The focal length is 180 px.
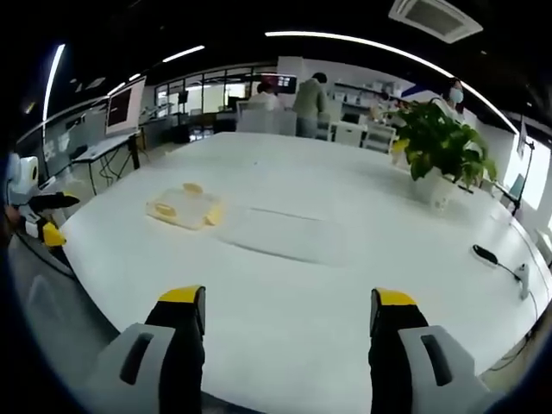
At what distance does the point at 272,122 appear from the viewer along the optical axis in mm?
1417

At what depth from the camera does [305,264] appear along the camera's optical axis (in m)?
0.261

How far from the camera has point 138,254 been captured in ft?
0.772

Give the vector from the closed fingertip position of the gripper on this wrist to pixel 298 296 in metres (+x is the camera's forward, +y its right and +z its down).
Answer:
(0.087, 0.010, 0.055)

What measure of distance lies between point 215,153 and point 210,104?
567.0cm

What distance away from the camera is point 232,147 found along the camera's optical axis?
31.31 inches

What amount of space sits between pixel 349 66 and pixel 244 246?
6.494 m

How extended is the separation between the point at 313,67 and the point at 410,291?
21.543ft

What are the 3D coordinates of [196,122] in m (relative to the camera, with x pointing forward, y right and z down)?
(4.460, -2.508, -2.537)

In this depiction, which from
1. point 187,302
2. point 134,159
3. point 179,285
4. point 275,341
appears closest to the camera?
point 187,302

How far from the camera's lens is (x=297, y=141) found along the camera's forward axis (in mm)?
996

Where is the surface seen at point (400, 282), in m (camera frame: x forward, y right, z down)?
(0.227, 0.185, 0.114)

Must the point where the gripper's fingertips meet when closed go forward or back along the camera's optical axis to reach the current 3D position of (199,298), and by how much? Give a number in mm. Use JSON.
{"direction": "back", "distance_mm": 41}

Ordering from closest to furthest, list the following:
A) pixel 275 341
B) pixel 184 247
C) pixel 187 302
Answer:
pixel 187 302 < pixel 275 341 < pixel 184 247

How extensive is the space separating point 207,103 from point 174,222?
6.196m

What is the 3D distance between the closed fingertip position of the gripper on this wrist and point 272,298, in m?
0.102

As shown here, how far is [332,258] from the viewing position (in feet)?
0.894

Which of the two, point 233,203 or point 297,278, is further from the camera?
point 233,203

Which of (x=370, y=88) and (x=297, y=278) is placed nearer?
(x=297, y=278)

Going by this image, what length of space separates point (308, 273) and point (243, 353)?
0.460ft

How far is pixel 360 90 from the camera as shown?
4.434 metres

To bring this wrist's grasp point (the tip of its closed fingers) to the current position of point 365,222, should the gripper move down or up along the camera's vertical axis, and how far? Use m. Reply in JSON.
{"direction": "up", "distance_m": 0.030}

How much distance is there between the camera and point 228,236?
300 millimetres

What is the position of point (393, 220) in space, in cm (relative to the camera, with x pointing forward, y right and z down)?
(37.1, 26.0, 2.4)

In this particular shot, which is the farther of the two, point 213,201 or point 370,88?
point 370,88

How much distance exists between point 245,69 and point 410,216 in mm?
6357

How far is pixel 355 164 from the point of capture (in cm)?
70.3
